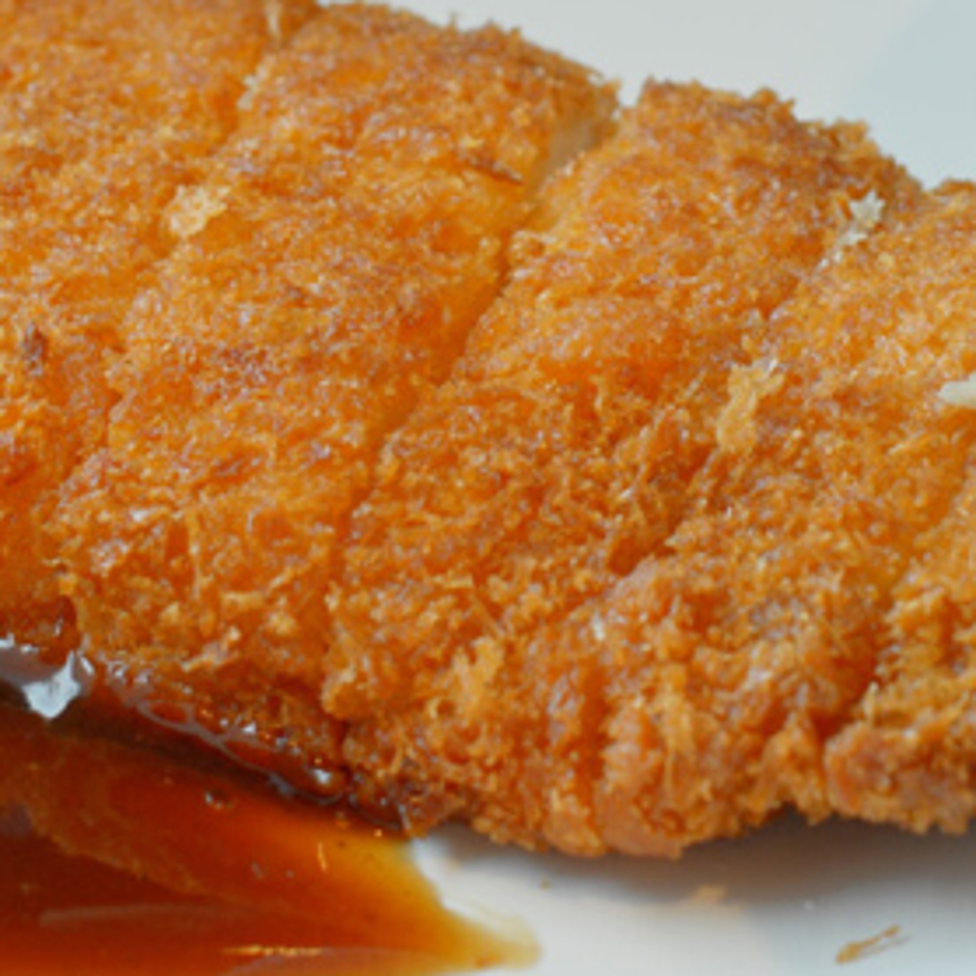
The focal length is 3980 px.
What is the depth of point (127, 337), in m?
0.35
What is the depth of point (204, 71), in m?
0.38
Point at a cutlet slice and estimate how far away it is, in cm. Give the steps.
Position in the image: (302, 362)
Endpoints: (141, 711), (442, 26)
Size in the image = sqrt((442 - 141)^2 + (711 - 26)^2) = 748 px
Actual size ≈ 6.5 cm
Distance = focal length * actual size / size in the image = 3980 * 6.5 / 748 = 34.6 cm
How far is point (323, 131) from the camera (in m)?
0.37
